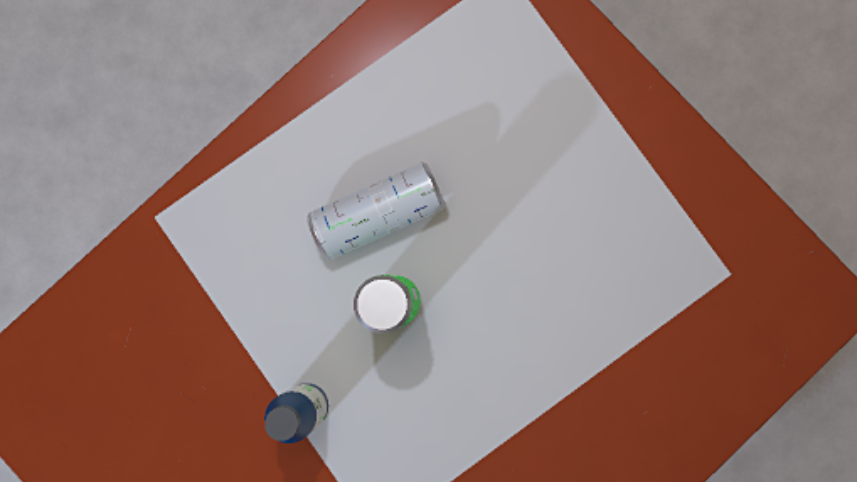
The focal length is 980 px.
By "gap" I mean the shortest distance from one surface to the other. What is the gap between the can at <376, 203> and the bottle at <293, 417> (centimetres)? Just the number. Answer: 12.9
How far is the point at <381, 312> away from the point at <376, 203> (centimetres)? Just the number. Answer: 13.4
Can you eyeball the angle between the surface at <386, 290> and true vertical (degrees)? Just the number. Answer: 89
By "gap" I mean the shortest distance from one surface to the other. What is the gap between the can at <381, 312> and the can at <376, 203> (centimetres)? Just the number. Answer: 3.8
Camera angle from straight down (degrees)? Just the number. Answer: 4
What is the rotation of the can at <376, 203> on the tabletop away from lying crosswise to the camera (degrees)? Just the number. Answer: 24
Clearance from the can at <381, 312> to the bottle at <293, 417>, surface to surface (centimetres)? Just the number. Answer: 9.1
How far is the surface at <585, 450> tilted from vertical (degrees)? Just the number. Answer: 90
